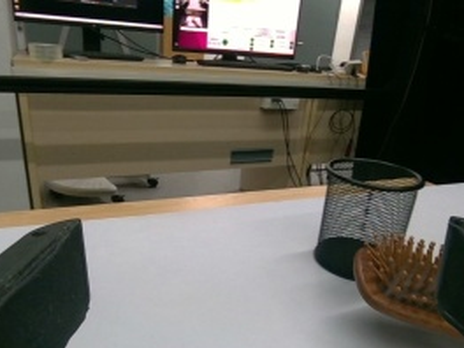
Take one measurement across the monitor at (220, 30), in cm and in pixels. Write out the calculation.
True size ≈ 59.6 cm
Opposite edges: (173, 30), (296, 30)
Apparent size = 296 - 173 = 123 px
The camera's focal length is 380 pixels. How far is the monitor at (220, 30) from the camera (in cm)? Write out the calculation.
Distance = focal length × true size / apparent size = 380 × 59.6 / 123 = 184.1 cm
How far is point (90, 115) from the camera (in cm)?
137.8
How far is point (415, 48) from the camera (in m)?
1.377
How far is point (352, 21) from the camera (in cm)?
457.2
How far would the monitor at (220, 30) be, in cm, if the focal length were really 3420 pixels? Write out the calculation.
Distance = focal length × true size / apparent size = 3420 × 59.6 / 123 = 1657.2 cm
